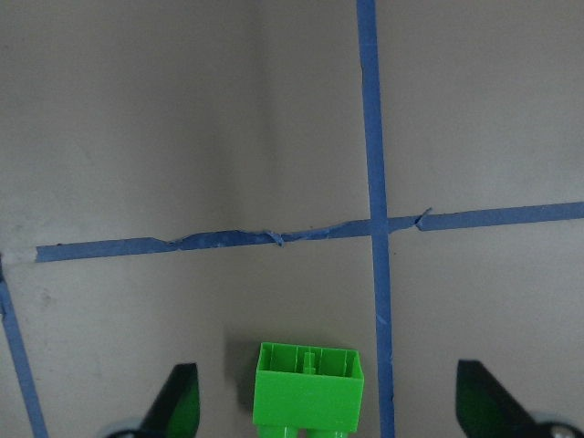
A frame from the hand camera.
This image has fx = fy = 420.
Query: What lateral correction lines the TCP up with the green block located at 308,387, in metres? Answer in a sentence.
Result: I'd say 0.004 metres left.
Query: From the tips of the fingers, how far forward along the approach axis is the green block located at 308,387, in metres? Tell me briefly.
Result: Around 0.080 metres to go.
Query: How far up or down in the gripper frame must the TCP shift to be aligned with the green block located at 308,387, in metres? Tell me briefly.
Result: About 0.046 metres down.
